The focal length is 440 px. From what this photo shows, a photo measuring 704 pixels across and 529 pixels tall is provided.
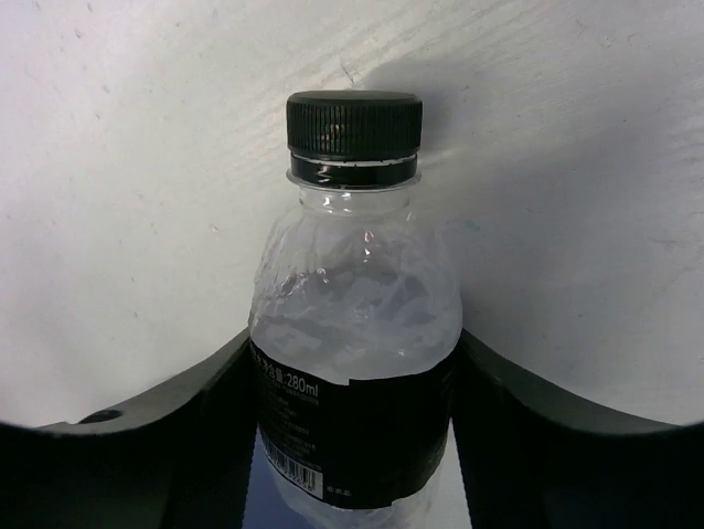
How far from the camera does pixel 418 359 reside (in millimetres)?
105

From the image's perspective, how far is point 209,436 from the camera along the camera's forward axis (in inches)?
3.53

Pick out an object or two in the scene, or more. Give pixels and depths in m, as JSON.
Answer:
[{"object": "black-cap bottle", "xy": [352, 276], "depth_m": 0.102}]

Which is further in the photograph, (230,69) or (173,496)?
(230,69)

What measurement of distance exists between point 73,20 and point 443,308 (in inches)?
6.52

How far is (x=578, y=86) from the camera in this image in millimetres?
98

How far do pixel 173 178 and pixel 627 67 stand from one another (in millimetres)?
155

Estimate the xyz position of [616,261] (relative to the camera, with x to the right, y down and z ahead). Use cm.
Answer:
(7.0, -0.1, 11.3)

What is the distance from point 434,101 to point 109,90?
0.128 metres

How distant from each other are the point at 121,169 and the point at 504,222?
0.522ft

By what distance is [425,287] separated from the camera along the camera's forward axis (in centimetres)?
10.6

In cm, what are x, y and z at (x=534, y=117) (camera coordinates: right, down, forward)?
(4.5, -3.6, 10.6)

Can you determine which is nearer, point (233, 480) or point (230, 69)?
point (233, 480)

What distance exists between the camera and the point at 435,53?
0.358 feet

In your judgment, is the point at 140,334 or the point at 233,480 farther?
the point at 140,334

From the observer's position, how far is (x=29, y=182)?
0.226m

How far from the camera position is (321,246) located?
0.341 ft

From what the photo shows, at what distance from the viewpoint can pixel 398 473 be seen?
0.373 feet
